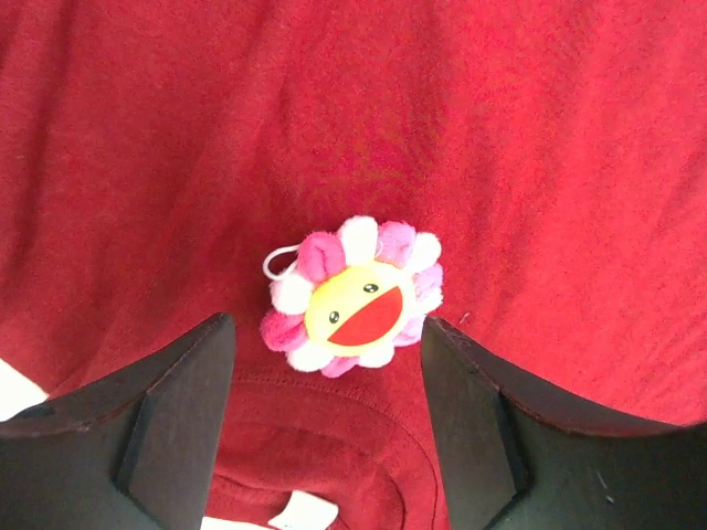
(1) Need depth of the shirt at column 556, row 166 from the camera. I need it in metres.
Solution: approximately 0.187m
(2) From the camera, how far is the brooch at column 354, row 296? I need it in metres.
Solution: approximately 0.162m
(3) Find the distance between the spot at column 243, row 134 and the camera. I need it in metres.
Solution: approximately 0.146m
